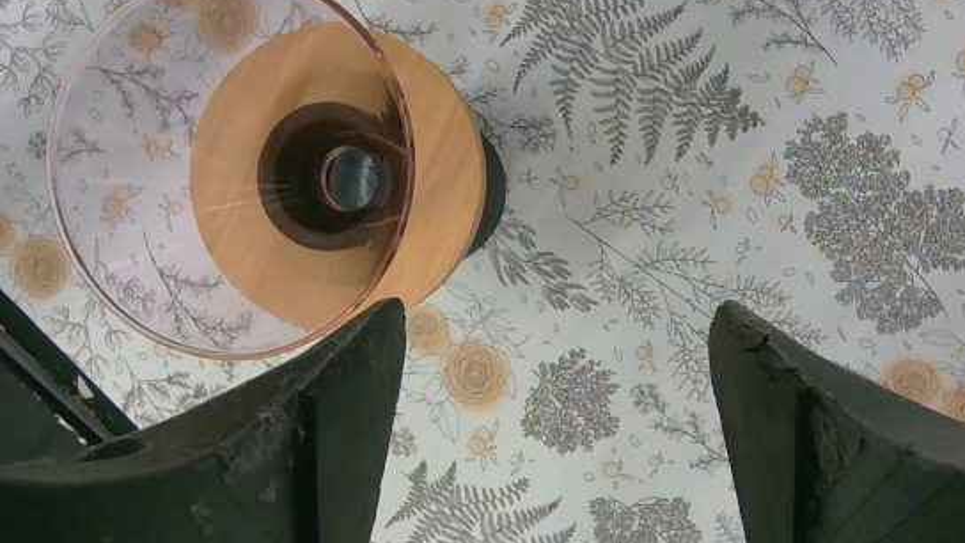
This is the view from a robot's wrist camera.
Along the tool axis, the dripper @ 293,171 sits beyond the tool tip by 118 mm.
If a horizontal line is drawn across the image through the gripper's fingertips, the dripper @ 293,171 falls above it.
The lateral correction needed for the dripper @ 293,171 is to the left.
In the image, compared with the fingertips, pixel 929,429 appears lower.
